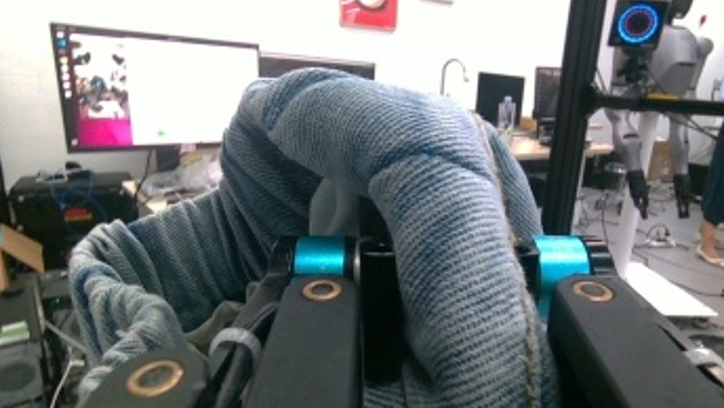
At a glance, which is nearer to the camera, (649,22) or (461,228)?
(461,228)

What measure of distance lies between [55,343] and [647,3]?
1.872m

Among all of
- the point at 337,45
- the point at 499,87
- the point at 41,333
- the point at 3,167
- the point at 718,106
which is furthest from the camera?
the point at 337,45

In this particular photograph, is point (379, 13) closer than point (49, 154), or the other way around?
point (49, 154)

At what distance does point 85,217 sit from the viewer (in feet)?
7.619

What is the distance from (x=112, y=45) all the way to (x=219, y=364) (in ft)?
5.054

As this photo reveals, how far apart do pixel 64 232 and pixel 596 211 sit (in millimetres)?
3488

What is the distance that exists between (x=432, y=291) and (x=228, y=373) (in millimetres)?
33

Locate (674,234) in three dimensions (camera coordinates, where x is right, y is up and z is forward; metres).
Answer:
(2.341, -0.228, 3.259)

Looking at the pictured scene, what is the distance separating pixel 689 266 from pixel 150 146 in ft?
10.033

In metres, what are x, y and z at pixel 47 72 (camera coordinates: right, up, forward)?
(-1.566, 0.656, 2.365)

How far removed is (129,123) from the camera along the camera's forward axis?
1.429 m

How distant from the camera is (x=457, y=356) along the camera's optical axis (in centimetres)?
6.9

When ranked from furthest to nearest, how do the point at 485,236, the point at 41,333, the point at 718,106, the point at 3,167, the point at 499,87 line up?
the point at 499,87 → the point at 3,167 → the point at 41,333 → the point at 718,106 → the point at 485,236

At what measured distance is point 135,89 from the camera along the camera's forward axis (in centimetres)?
141.4

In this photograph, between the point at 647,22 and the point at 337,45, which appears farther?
the point at 337,45

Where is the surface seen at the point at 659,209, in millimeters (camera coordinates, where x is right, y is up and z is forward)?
(2479, -43, 3636)

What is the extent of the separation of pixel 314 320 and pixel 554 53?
4.808m

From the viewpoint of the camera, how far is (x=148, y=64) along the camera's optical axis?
55.75 inches

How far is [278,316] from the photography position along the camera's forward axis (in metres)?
0.070

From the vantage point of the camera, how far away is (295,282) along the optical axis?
0.080m

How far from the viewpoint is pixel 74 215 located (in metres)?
2.295

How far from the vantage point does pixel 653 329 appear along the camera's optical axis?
62 millimetres
